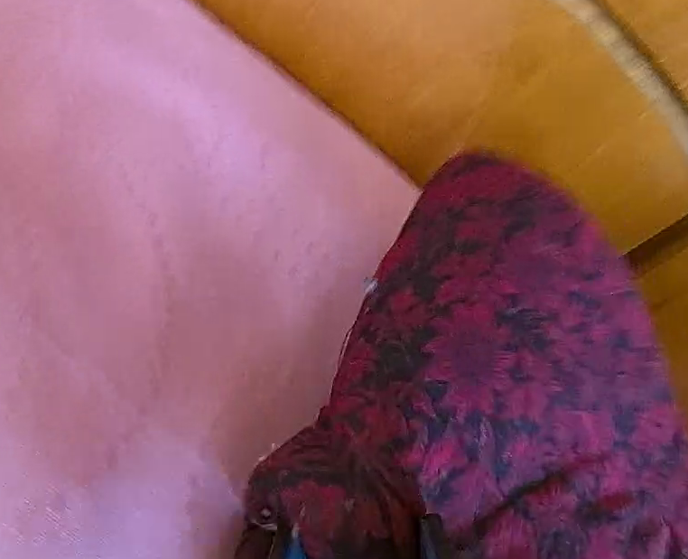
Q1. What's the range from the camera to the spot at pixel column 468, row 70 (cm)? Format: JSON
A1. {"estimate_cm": 29.5}

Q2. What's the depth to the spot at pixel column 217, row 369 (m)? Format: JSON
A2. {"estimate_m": 0.165}

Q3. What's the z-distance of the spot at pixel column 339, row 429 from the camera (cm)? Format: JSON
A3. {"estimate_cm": 13.1}

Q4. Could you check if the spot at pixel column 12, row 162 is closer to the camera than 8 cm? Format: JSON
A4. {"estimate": false}

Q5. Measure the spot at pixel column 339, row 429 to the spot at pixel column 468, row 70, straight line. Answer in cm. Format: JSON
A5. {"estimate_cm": 23.7}

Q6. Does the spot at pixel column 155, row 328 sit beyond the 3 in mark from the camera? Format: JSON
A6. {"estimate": true}

